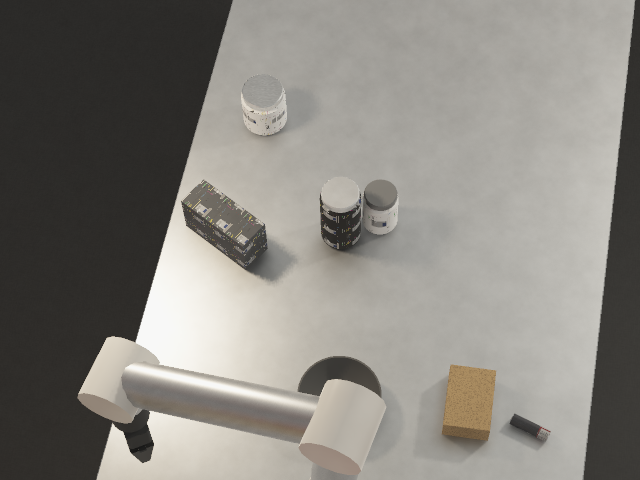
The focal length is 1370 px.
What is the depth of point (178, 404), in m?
1.932
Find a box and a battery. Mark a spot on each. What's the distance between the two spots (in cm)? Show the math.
Box: at (469, 402), depth ~ 237.7 cm
Battery: at (530, 427), depth ~ 238.0 cm
Gap in the image plane ~ 11.5 cm
Depth gap = 238.0 - 237.7 = 0.3 cm
Distance = sqrt(gap in the image plane**2 + depth gap**2) = sqrt(11.5**2 + 0.3**2) = 11.5 cm
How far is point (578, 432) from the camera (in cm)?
239.5
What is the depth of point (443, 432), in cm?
238.9
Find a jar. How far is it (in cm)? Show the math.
Position in the image: (380, 207)
Edge pixels: (362, 206), (397, 206)
Size in pixels = 397 - 362 = 35 px
Physical size ~ 6.5 cm
Distance = focal length * physical size / size in pixels = 1370 * 6.5 / 35 = 254.4 cm
